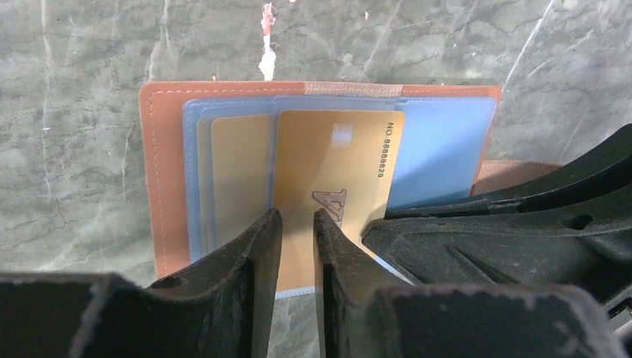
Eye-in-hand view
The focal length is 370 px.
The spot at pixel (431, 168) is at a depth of 17.7 cm.
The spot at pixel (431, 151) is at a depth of 17.2 cm.
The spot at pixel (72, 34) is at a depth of 10.7 cm.
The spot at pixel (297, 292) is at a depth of 18.3 cm.
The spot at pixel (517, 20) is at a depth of 17.1 cm.
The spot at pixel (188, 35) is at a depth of 11.9 cm.
